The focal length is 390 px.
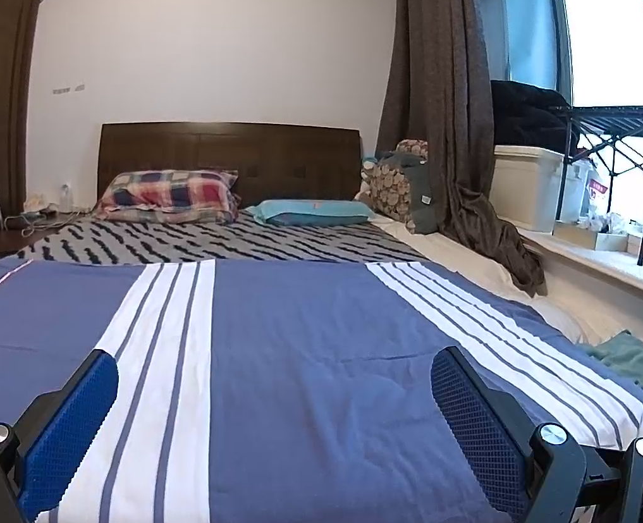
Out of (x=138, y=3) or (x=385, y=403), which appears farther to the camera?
(x=138, y=3)

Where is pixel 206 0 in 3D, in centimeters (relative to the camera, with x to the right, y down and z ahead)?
(-61.9, -150.7, 181.4)

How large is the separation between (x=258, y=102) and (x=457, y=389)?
218.4cm

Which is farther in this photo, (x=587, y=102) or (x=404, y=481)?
(x=587, y=102)

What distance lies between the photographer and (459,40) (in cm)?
138.5

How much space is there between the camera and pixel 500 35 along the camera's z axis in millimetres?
1603

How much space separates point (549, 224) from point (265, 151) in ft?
4.829

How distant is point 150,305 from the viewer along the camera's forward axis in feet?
2.489

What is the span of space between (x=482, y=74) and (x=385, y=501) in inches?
62.24

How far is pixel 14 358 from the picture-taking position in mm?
464

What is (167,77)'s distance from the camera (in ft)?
6.212

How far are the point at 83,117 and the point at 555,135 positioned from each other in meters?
2.407

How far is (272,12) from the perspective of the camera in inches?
75.46

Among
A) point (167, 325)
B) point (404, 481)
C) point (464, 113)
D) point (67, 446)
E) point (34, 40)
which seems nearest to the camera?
point (67, 446)

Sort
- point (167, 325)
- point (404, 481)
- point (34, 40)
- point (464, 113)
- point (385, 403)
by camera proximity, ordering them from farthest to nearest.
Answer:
1. point (34, 40)
2. point (464, 113)
3. point (167, 325)
4. point (385, 403)
5. point (404, 481)

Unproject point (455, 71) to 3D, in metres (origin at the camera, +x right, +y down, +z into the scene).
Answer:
(0.588, -0.786, 1.439)

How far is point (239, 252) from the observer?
1.241m

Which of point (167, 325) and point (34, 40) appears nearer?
point (167, 325)

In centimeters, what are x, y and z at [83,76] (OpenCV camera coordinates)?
(-135.6, -107.9, 176.8)

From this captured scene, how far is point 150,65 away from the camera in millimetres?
1851

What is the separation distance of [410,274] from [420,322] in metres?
0.353

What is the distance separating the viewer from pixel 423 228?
1.720 meters

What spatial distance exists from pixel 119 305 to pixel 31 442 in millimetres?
771
